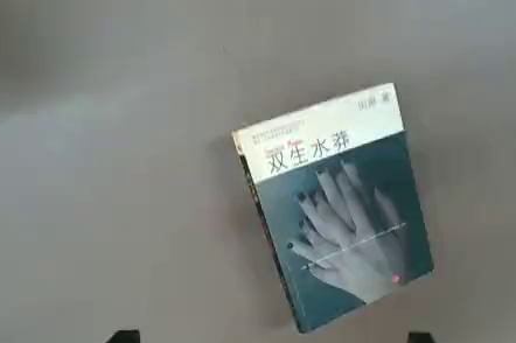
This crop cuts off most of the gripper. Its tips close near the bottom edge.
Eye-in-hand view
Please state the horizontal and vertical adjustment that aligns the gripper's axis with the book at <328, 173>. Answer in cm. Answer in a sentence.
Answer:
Aligning the claw with the book at <328, 173> in the end effector's frame takes 3.0 centimeters right and 3.2 centimeters up.
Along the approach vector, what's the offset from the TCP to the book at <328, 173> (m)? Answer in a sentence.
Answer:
The forward offset of the book at <328, 173> from the gripper's fingertips along the tool axis is 0.291 meters.
